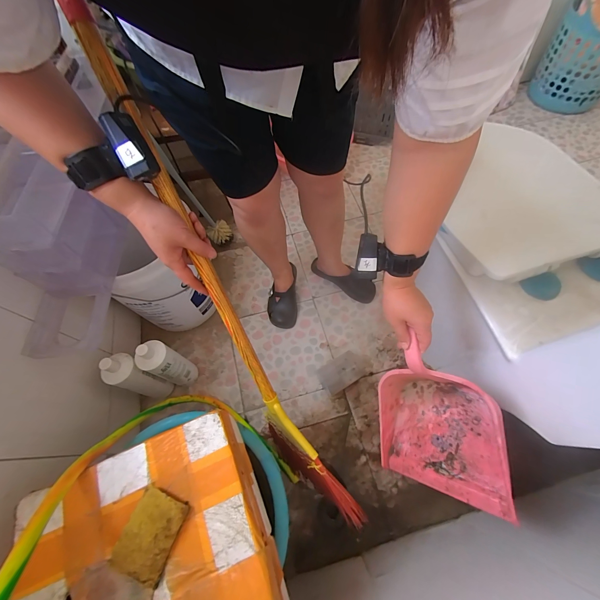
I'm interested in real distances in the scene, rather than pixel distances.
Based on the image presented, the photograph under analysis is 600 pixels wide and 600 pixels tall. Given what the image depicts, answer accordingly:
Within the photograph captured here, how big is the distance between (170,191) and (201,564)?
1.584ft

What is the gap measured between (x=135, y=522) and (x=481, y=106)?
60.0cm

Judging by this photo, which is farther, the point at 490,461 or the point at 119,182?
the point at 490,461

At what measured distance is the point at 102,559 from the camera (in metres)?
0.357

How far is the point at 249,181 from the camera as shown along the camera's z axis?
0.588 metres

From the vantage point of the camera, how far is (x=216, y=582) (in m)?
0.340

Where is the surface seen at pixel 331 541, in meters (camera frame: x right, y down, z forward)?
(0.079, 0.605, 0.694)

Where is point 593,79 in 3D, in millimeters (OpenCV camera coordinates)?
(1305, -981, 1228)

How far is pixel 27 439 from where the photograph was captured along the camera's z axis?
0.541m

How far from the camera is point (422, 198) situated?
1.130 feet

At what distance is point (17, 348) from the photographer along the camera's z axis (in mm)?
545

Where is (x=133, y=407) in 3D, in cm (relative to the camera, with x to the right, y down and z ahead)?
(-49.5, 31.9, 82.1)

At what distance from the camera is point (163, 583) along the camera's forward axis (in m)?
0.348

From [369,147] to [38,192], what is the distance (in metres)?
1.286

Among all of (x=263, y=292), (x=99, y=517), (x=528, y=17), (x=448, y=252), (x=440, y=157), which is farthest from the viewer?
(x=263, y=292)

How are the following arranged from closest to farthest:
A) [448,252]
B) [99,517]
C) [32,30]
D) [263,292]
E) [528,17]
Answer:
[528,17] → [32,30] → [99,517] → [448,252] → [263,292]

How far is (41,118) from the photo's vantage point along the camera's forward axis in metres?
0.282

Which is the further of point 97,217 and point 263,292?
point 263,292

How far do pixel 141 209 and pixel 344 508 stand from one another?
0.600 m

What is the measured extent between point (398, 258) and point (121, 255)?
603 mm

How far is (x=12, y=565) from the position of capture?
261mm

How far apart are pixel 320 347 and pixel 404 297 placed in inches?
19.77

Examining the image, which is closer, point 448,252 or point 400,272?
point 400,272
